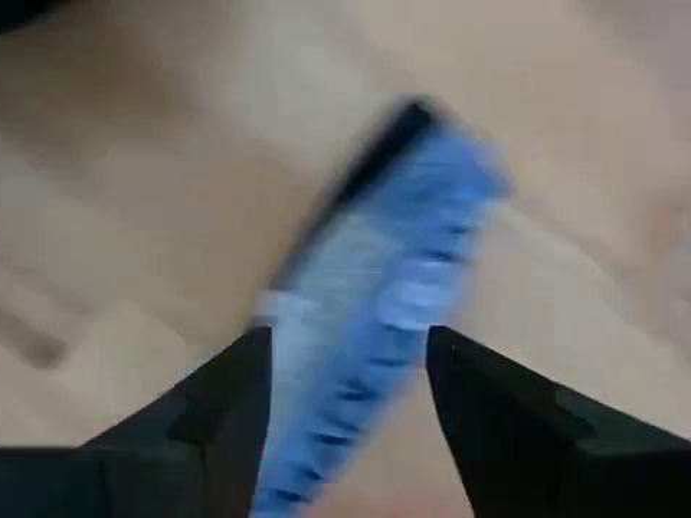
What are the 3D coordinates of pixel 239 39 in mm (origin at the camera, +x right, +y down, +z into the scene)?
(-29, -59, 124)

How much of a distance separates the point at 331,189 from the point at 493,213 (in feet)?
0.162

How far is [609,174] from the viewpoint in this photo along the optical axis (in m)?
0.149

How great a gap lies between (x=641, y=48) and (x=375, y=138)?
84 millimetres

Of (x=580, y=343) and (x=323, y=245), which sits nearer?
(x=323, y=245)

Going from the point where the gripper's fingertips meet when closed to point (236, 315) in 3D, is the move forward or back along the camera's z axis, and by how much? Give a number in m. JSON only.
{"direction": "forward", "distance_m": 0.025}

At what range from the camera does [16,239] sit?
12.0cm

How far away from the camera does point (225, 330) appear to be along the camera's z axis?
0.440ft

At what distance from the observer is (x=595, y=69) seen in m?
0.144

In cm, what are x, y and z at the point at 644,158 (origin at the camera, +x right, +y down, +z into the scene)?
(9.1, -3.0, 15.1)

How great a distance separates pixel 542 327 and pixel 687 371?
5.5 centimetres

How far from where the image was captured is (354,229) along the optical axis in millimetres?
127

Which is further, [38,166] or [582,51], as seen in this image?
[582,51]

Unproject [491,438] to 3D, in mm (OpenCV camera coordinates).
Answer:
(24, 30, 79)

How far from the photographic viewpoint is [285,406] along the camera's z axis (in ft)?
0.423

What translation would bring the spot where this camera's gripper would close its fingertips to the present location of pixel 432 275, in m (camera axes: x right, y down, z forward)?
(0.023, -0.015, 0.020)

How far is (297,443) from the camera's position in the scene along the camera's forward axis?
0.421 ft

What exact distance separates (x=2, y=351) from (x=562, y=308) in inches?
6.60

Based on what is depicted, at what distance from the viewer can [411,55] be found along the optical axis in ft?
0.438

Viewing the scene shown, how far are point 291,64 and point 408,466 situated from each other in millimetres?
127

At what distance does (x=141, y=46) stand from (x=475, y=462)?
12.6cm

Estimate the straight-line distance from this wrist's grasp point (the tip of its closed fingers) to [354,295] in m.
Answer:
0.021

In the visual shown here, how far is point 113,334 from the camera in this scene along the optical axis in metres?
0.128

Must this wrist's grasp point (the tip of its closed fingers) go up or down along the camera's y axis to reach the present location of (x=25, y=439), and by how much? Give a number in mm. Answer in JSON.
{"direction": "down", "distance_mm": 34}

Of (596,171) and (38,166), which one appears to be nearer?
(38,166)
